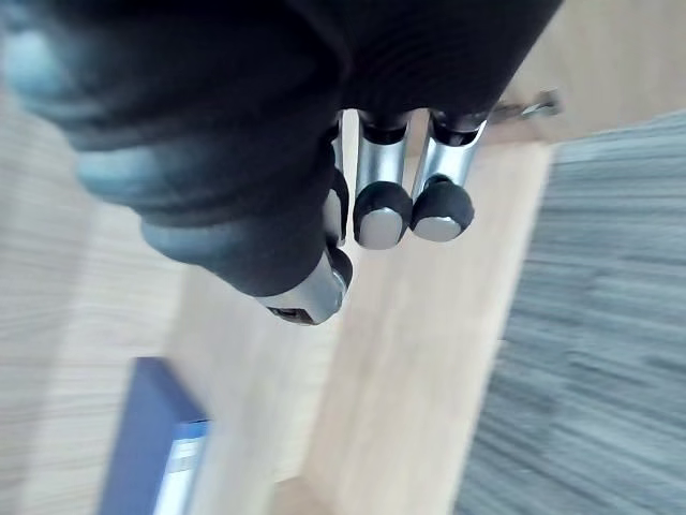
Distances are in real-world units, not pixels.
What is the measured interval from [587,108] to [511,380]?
17.79 inches

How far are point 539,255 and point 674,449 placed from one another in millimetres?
326

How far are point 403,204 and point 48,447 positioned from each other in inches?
24.51

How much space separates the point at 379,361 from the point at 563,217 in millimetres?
449

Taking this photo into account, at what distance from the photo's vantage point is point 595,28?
0.351m

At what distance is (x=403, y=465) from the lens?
63.6 centimetres

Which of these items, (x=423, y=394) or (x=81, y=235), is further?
(x=423, y=394)

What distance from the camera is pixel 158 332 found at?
53.1 cm

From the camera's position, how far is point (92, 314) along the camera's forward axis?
47.1cm

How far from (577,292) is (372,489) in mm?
546

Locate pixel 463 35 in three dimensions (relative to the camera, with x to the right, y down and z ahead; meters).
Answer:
(0.025, -0.045, 0.061)

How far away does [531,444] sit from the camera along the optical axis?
537 millimetres

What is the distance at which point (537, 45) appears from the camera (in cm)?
38.3

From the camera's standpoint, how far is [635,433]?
445 mm

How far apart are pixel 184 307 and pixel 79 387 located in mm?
181

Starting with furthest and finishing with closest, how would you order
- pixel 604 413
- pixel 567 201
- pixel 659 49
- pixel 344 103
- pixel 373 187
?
pixel 567 201
pixel 604 413
pixel 659 49
pixel 373 187
pixel 344 103

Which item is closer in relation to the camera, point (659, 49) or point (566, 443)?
point (659, 49)

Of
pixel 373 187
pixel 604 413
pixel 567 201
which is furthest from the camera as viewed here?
pixel 567 201

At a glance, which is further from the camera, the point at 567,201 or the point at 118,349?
the point at 567,201

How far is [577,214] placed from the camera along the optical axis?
55.3 centimetres

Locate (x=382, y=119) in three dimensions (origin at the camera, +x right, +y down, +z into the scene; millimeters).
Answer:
(15, -47, 101)

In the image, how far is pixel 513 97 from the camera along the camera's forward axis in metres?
0.469

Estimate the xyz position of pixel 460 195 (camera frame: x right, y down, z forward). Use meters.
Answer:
(0.044, -0.026, 0.112)
